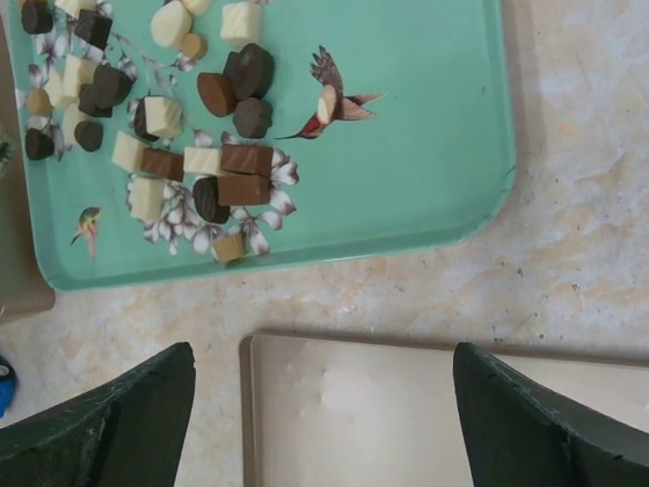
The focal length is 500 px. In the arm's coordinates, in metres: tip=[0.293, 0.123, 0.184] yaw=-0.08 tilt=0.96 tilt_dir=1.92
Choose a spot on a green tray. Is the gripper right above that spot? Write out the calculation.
Green tray: at (396, 184)
Where the gripper would land: (477, 310)
Error right in the image ≈ -0.047 m
Error up in the image ≈ 0.075 m
Image right, in the arm's axes = (cos(yaw), sin(yaw)) = (cos(-0.08), sin(-0.08)) = (0.997, -0.080)
Image up, in the arm's axes = (-sin(yaw), cos(yaw)) = (0.080, 0.997)
Move = error right × image right + error up × image up = -0.047 × (0.997, -0.080) + 0.075 × (0.080, 0.997) = (-0.041, 0.079) m
Target = tip + move = (0.293, 0.123) + (-0.041, 0.079) = (0.252, 0.202) m
Length of the move = √((-0.041)² + 0.079²) = 0.089 m
Lined up (within 0.02 m)? 0.089 ≥ 0.02, so no
